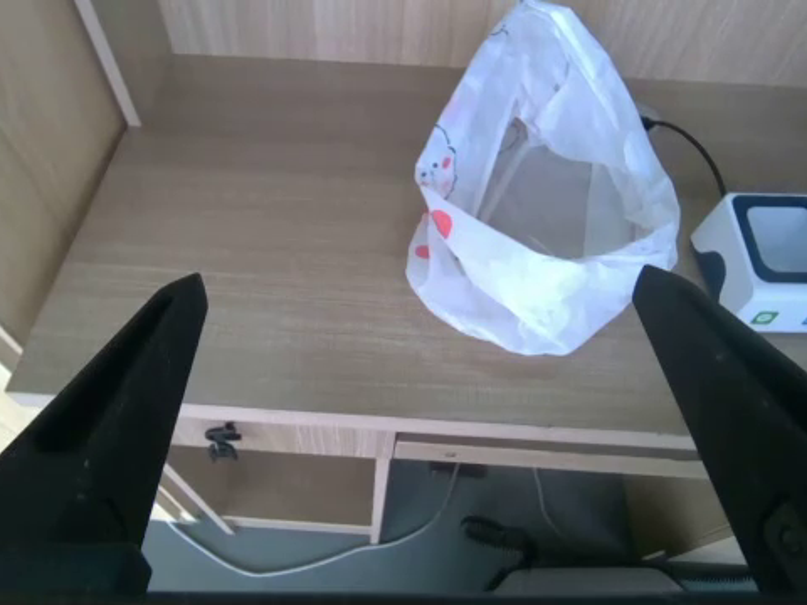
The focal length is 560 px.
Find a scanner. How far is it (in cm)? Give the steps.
Pixel: (779, 252)
Endpoints: (775, 331), (779, 193)
Size in the image = sqrt((779 - 775)^2 + (331 - 193)^2) = 138 px
Physical size: about 12.0 cm
Distance = focal length * physical size / size in the image = 560 * 12.0 / 138 = 48.7 cm
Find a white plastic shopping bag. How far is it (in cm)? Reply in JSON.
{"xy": [543, 185], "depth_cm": 57.0}
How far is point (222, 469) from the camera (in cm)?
94.7
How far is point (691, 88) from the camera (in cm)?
67.6
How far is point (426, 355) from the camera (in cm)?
46.6
